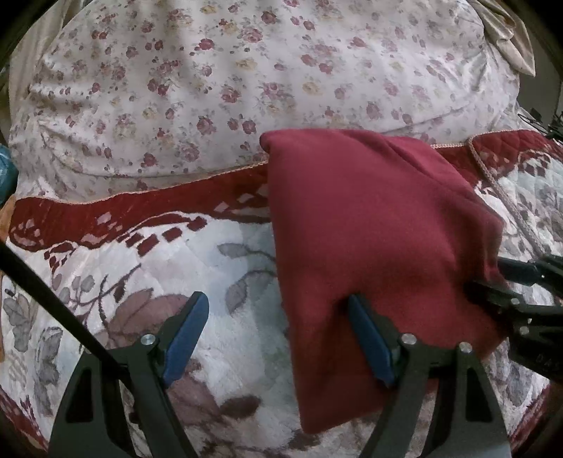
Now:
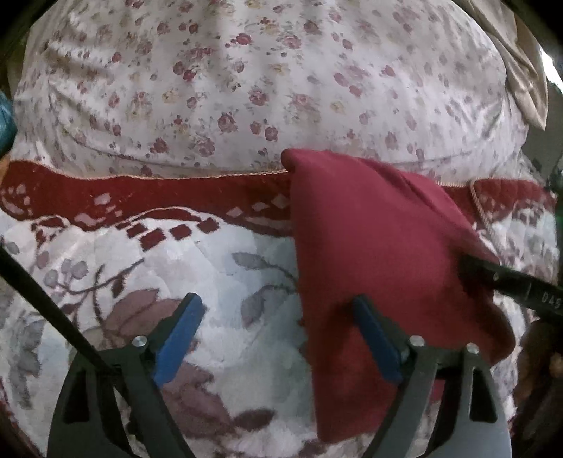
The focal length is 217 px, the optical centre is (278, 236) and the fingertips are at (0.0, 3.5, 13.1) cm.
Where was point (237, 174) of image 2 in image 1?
[225, 172]
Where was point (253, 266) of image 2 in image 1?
[237, 255]
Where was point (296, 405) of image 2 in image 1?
[283, 393]
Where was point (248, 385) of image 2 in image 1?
[234, 372]
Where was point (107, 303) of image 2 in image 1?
[110, 308]
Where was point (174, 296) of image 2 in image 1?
[166, 293]
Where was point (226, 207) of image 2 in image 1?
[214, 204]
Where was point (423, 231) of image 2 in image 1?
[414, 198]
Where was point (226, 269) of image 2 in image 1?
[212, 262]
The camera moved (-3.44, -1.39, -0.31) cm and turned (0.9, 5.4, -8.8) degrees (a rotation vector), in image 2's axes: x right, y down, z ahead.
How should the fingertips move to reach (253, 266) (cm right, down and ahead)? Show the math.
Same point in image 1: (237, 255)
Lens distortion: small
Corrected for the turn = (237, 255) rotated by (-0.9, -5.4, 8.8) degrees = (213, 251)
Shift in x = 213 − 253 = -40 px
Pixels from centre = 213 − 278 = -65 px
Depth = (focal length × move right − pixels from centre × move ahead) / shift = (217 × (-3.44) − (-65) × (-0.31)) / (-40) = (-746.48 − 20.15) / (-40) = -766.63 / (-40) = 19.2 cm
Right of the camera = (x − centre x) × depth / focal length = (253 − 278) × 19.2 / 217 = -2.2 cm
Down from the camera = (y − centre y) × depth / focal length = (266 − 236) × 19.2 / 217 = 2.7 cm
From the fingertips = (right, down, depth) − fingertips = (-2.2, 2.7, 19.2) − (0.0, 3.5, 13.1) = (-2.2, -0.8, 6.1) cm
Is that point where the fingertips would close? no
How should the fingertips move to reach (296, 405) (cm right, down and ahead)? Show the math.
Same point in image 1: (283, 393)
Lens distortion: too large to triangulate
Depth ≈ 11.2 cm
Right of the camera ≈ 1.2 cm
Down from the camera ≈ 11.3 cm
From the fingertips = (right, down, depth) − fingertips = (1.2, 11.3, 11.2) − (0.0, 3.5, 13.1) = (1.2, 7.8, -1.9) cm
Is that point where the fingertips would close? no
